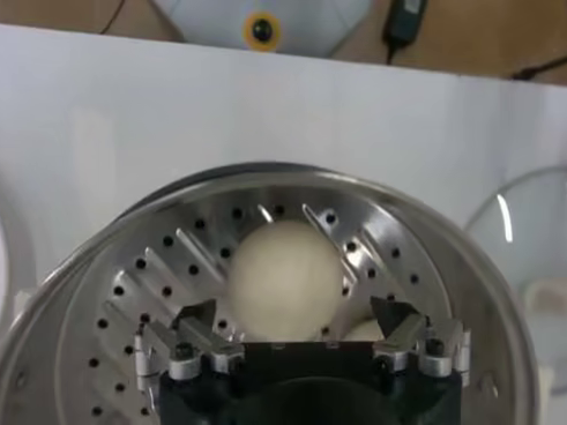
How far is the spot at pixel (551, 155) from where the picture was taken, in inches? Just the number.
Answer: 17
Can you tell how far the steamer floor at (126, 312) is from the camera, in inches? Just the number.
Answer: 10
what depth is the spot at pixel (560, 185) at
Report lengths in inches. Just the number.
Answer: 18
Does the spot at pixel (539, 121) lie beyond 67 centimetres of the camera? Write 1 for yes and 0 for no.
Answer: 0
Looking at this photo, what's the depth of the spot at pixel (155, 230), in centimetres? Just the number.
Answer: 24
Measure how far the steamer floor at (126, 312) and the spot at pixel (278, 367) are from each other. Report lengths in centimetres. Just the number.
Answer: 14
